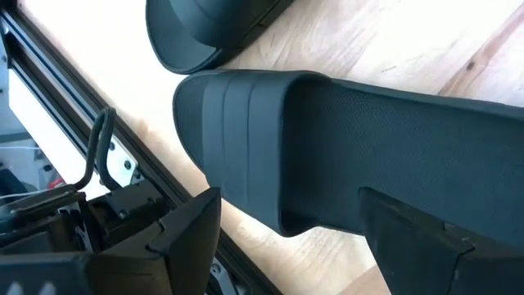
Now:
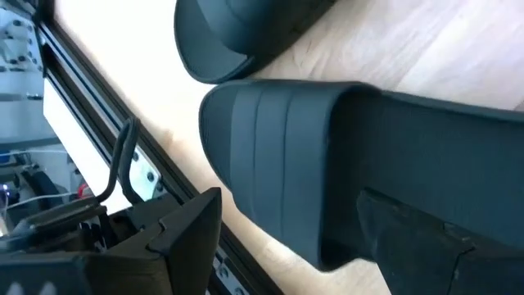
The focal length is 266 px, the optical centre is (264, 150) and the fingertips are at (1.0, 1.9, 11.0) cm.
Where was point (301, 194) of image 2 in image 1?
[263, 171]
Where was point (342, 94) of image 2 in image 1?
[294, 82]
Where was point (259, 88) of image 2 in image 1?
[227, 78]
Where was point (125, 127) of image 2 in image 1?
[100, 117]
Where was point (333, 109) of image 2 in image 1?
[286, 96]
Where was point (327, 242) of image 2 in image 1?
[286, 212]
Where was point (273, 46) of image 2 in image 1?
[240, 39]
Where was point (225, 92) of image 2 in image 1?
[196, 81]
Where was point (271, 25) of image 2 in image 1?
[236, 21]
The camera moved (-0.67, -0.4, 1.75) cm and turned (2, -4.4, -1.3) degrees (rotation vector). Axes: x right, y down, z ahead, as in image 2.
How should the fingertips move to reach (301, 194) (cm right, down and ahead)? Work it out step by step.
Same point in image 1: (263, 171)
Lens distortion: small
With the camera's turn undone = (263, 171) rotated by (-2, 4.4, 1.3) degrees = (283, 181)
Disparity in x = 283 - 301 = -18 px
Pixels from centre = 283 - 264 = 19 px
Depth = (focal length · move right - pixels from centre · move ahead) / disparity = (266 · (-0.67) - 19 · 1.75) / (-18) = (-178.22 - 33.25) / (-18) = -211.47 / (-18) = 11.7 cm
Right of the camera = (x - centre x) · depth / focal length = (301 - 264) · 11.7 / 266 = 1.6 cm
Down from the camera = (y - centre y) · depth / focal length = (194 - 150) · 11.7 / 266 = 1.9 cm
Offset = (right, down, depth) - fingertips = (1.6, 1.9, 11.7) - (1.0, 1.9, 11.0) = (0.6, 0.0, 0.7) cm
Would the fingertips close on that exact spot? maybe
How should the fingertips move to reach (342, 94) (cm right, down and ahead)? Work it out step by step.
Same point in image 1: (294, 82)
Lens distortion: small
With the camera's turn undone = (294, 82) rotated by (-2, 4.4, 1.3) degrees = (316, 92)
Disparity in x = 316 - 342 = -26 px
Pixels from centre = 316 - 264 = 52 px
Depth = (focal length · move right - pixels from centre · move ahead) / disparity = (266 · (-0.67) - 52 · 1.75) / (-26) = (-178.22 - 91) / (-26) = -269.22 / (-26) = 10.4 cm
Right of the camera = (x - centre x) · depth / focal length = (342 - 264) · 10.4 / 266 = 3.0 cm
Down from the camera = (y - centre y) · depth / focal length = (94 - 150) · 10.4 / 266 = -2.2 cm
Offset = (right, down, depth) - fingertips = (3.0, -2.2, 10.4) - (1.0, 1.9, 11.0) = (2.0, -4.1, -0.6) cm
Would the fingertips close on that exact spot? no
